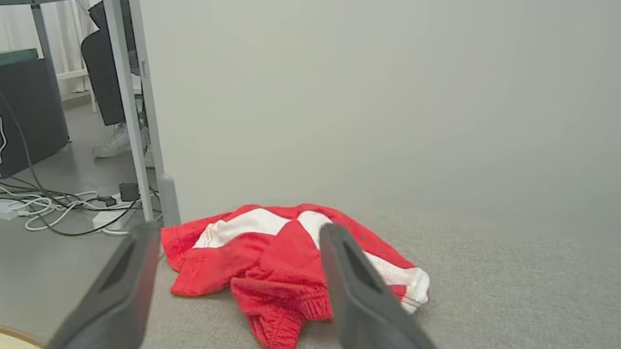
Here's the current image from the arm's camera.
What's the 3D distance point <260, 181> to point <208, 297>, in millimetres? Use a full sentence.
The direct distance between point <260, 181> and point <208, 297> works out to 565 mm.
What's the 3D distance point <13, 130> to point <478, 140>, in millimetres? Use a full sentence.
The direct distance between point <13, 130> and point <478, 140> works out to 1809 mm.
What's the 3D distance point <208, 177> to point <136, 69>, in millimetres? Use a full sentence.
The direct distance between point <208, 177> and point <136, 69> works out to 363 mm.
